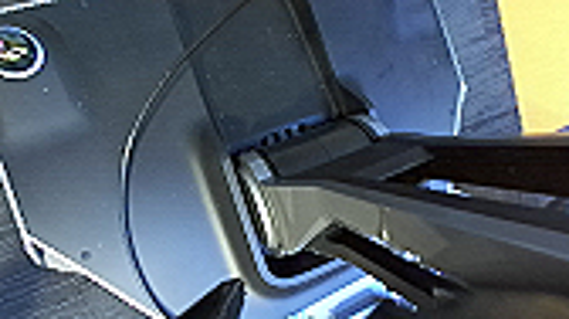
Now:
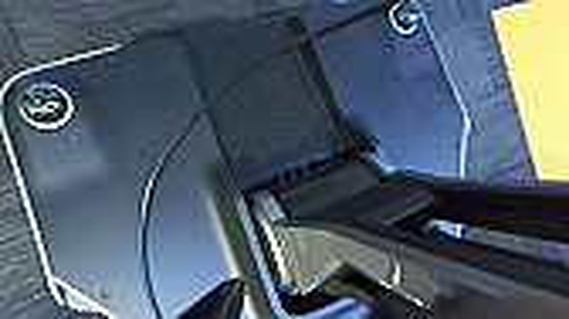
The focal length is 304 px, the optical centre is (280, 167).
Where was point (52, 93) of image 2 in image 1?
[19, 38]
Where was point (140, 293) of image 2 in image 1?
[123, 258]
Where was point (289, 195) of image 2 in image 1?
[277, 156]
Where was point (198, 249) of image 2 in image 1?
[182, 211]
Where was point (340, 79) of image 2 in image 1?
[335, 38]
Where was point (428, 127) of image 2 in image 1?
[424, 92]
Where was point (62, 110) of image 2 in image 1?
[31, 58]
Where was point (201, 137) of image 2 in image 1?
[186, 94]
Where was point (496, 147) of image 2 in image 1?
[487, 120]
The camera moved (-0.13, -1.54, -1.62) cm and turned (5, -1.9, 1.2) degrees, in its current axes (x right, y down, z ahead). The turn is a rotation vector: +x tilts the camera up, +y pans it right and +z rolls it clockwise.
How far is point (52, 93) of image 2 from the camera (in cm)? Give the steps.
In image 1: (19, 38)
Lens distortion: small
With the camera's turn undone = (19, 38) rotated by (-5, 1.9, -1.2) degrees = (41, 76)
Parallax in y = 76 - 93 = -17 px
Pixels from centre = 76 - 167 = -91 px
Depth = (focal length × move down - pixels from centre × move ahead) / parallax = (304 × (-1.54) - (-91) × (-1.62)) / (-17) = (-468.16 - 147.42) / (-17) = -615.58 / (-17) = 36.2 cm
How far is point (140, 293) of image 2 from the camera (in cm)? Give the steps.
In image 1: (123, 258)
Lens distortion: small
With the camera's turn undone = (123, 258) rotated by (-5, 1.9, -1.2) degrees = (133, 289)
Parallax in x = 133 - 140 = -7 px, too small to triangulate
Estimated depth ≈ 36.3 cm
